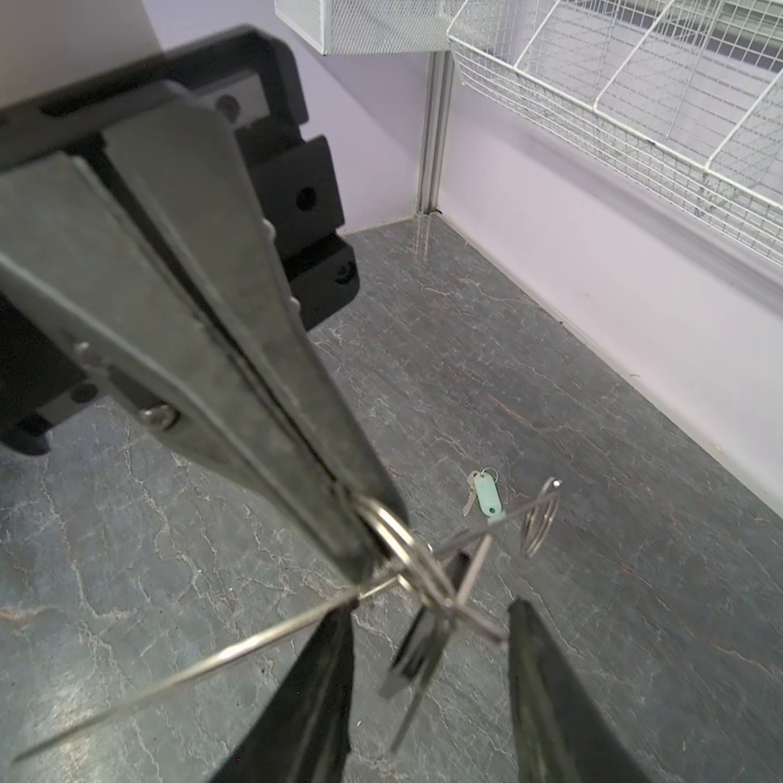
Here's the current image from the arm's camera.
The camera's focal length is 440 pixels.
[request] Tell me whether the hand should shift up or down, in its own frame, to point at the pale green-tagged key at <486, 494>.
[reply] down
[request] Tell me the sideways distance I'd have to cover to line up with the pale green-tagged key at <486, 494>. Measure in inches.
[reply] right 2.4
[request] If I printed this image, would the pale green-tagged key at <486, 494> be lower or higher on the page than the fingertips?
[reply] higher
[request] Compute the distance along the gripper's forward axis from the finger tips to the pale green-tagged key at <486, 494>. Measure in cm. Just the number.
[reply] 31.5
